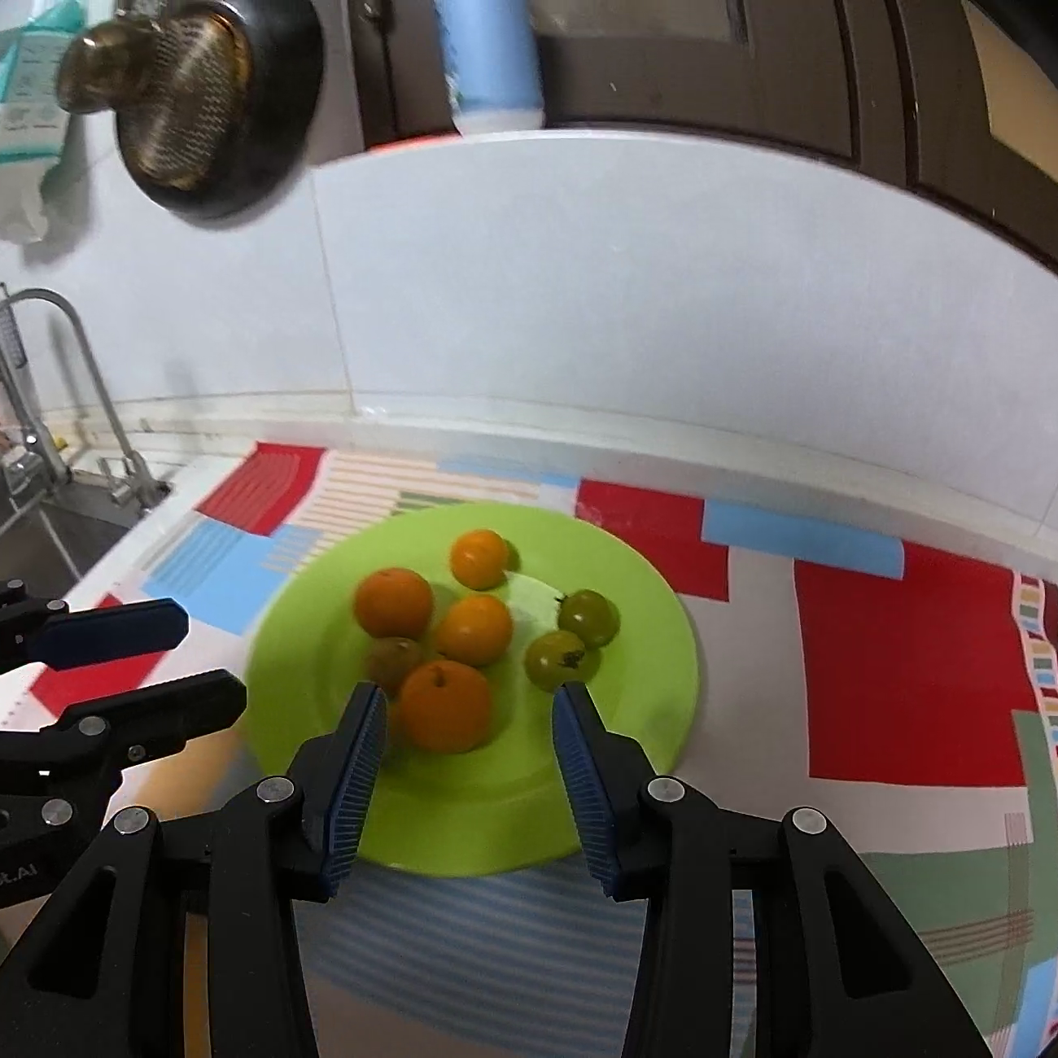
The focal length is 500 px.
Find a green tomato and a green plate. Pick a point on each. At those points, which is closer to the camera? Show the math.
Green tomato: pixel (590, 615), depth ≈ 23.2 cm
Green plate: pixel (491, 810), depth ≈ 18.0 cm
Comparison: 18.0 < 23.2
Closer to the camera: green plate
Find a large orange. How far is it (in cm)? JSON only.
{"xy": [445, 703], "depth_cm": 19.2}
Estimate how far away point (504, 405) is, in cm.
34.1
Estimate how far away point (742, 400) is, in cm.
27.1
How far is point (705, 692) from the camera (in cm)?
22.0
